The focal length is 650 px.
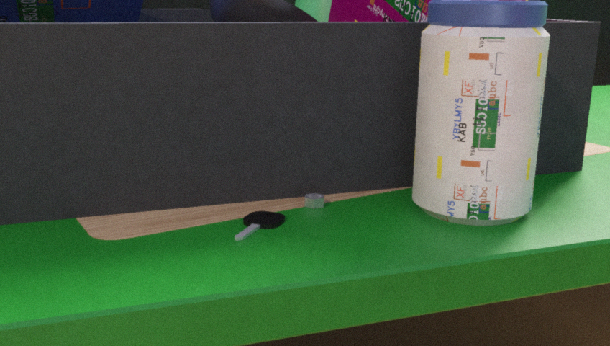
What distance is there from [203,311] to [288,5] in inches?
15.13

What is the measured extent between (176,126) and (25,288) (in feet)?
0.477

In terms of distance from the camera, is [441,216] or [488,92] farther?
[441,216]

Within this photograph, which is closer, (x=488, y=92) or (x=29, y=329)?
(x=29, y=329)

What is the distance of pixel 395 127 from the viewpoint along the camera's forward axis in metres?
0.474

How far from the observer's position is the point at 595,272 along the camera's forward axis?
0.391 metres

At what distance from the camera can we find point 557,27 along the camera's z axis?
0.499 metres

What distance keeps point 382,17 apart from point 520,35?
228mm

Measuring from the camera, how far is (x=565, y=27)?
50.1 centimetres

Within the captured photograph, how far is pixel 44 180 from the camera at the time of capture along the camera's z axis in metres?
0.402

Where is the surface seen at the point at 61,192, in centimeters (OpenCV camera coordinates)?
(-15.2, 1.2, 40.7)

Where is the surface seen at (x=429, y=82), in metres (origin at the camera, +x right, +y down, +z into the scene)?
(0.077, -0.056, 0.404)

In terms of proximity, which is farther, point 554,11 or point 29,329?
point 554,11

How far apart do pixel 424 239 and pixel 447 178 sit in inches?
1.74

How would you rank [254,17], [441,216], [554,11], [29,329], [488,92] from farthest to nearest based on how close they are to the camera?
[554,11] > [254,17] > [441,216] > [488,92] > [29,329]

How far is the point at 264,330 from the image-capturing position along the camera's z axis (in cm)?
32.4

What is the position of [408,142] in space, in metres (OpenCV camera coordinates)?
(0.076, -0.022, 0.481)

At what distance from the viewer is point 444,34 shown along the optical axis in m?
0.387

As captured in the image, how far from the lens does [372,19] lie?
23.90 inches

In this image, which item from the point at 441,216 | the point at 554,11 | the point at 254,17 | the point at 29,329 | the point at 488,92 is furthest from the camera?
the point at 554,11

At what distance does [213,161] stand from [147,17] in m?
0.397

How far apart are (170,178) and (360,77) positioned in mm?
147

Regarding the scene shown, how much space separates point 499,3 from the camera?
37.3cm
